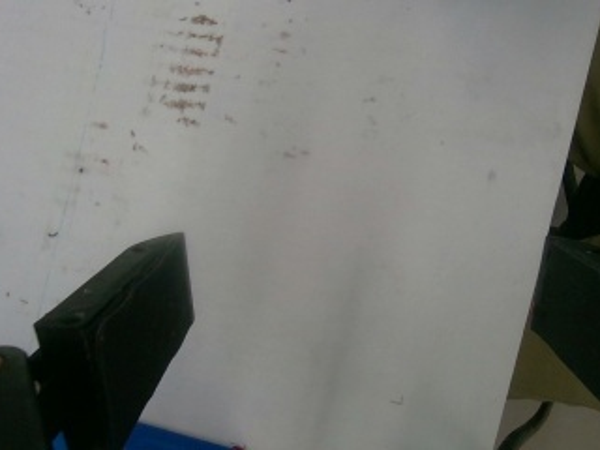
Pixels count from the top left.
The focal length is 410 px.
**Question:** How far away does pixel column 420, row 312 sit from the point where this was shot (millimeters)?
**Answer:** About 243 millimeters.

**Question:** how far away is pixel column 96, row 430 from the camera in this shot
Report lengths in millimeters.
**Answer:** About 65 millimeters.

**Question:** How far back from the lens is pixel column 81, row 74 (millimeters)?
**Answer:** About 274 millimeters.

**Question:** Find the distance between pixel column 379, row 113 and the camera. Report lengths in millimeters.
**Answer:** About 248 millimeters.

